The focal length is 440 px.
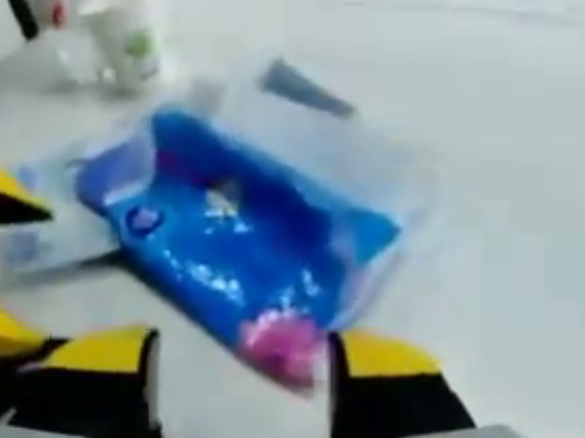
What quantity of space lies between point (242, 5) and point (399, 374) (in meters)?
0.47

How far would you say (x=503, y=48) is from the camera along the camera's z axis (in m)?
0.30

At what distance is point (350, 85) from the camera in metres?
0.29

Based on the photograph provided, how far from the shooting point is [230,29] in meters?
0.41

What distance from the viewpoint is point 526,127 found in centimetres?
23.4

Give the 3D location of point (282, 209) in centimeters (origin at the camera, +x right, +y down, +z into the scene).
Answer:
(-0.4, -0.4, 18.1)

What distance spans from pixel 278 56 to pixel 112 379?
1.027 feet

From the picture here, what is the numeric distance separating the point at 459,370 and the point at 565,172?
0.13m

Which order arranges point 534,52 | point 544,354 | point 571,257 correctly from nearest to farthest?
point 544,354, point 571,257, point 534,52

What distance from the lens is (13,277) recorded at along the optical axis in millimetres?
210

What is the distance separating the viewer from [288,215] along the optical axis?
18.0cm

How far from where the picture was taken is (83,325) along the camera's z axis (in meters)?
0.18

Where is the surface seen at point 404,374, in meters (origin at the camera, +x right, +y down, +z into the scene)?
(0.024, 0.034, 0.088)

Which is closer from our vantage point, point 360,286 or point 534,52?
point 360,286

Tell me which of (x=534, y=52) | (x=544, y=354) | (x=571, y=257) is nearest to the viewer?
(x=544, y=354)

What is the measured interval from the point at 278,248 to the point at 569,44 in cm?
30.0

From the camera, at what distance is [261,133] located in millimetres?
181

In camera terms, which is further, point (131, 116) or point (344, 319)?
point (131, 116)

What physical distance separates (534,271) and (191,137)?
0.539 feet

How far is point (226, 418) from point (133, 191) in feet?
0.39

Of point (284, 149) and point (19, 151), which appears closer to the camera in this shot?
point (284, 149)

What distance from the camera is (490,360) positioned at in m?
0.15

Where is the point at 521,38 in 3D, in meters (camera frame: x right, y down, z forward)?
(0.196, -0.138, 0.306)
